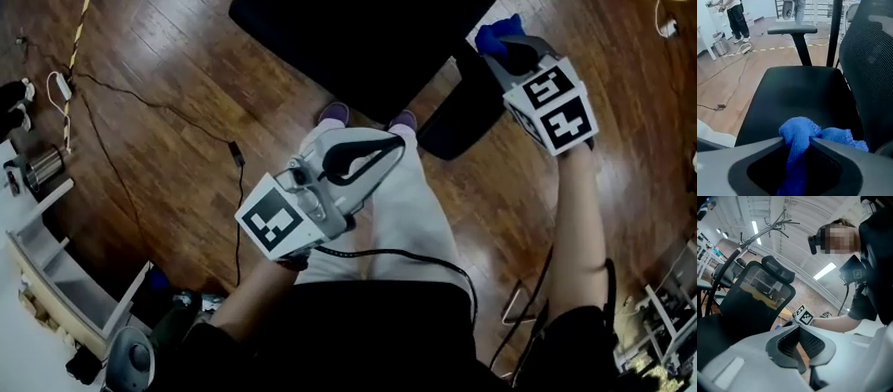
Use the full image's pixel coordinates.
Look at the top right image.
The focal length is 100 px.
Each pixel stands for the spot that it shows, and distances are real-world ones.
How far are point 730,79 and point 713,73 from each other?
505 mm

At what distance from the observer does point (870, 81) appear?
24.0 cm

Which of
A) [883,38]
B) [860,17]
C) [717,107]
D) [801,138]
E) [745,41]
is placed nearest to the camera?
[801,138]

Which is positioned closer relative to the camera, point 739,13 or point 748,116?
point 748,116

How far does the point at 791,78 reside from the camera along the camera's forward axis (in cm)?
54.8

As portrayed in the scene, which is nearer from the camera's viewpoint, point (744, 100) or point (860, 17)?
point (860, 17)

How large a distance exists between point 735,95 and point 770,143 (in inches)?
52.94

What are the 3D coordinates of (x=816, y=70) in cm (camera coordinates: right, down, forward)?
(12.3, -15.3, 55.6)

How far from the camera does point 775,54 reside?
1.68 metres

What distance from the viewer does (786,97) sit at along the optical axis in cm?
48.6

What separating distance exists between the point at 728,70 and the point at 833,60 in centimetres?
164.8

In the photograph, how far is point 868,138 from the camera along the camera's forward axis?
24.1cm

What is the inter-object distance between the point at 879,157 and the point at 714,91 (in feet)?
5.64

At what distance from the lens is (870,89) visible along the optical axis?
9.44 inches

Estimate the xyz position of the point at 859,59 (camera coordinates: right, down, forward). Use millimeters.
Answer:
(216, -126, 291)

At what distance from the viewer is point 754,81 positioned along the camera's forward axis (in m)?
1.32

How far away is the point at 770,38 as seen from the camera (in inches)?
83.13
